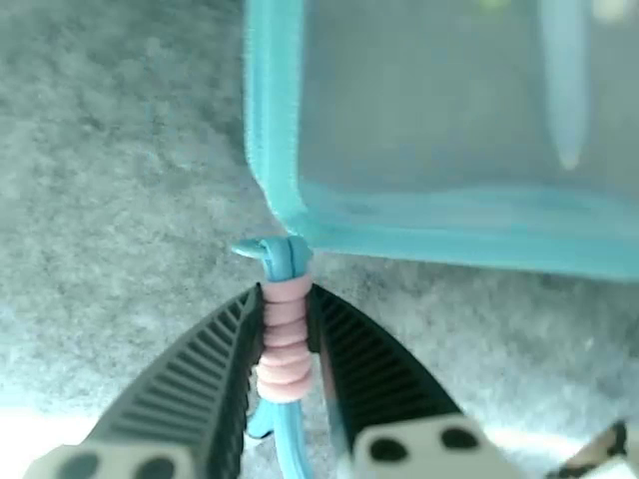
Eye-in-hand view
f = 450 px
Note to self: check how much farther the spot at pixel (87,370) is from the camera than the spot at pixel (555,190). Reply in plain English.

Measured from the camera, the spot at pixel (87,370) sits behind the spot at pixel (555,190) by 3.5 centimetres.

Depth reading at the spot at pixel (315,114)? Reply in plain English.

The estimated depth of the spot at pixel (315,114) from the camera is 14.1 centimetres.

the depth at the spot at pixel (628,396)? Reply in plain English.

The spot at pixel (628,396) is at a depth of 20.2 centimetres.

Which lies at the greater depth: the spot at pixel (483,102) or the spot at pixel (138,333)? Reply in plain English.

Comparing the spot at pixel (138,333) and the spot at pixel (483,102), the more distant object is the spot at pixel (138,333).

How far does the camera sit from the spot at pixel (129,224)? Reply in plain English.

The camera sees the spot at pixel (129,224) at a depth of 15.9 centimetres.

